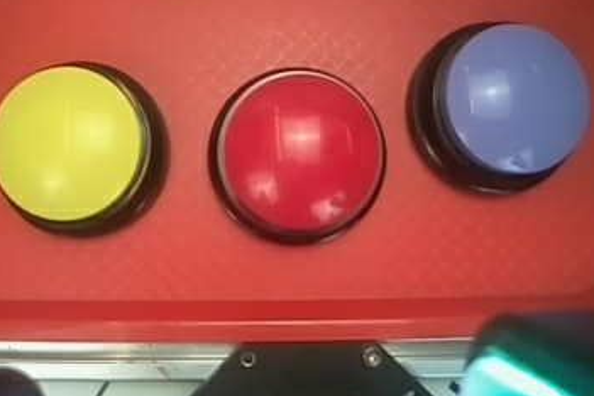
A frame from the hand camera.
**Question:** Would moving the red button at column 300, row 156 rightward in the camera view bring it horizontally closer to the yellow button at column 71, row 146?
A: no
B: yes
**Answer:** A

**Question:** To approach the red button at column 300, row 156 from the side facing the yellow button at column 71, row 146, do I come in from the right or left, in the camera view?
A: right
B: left
**Answer:** B

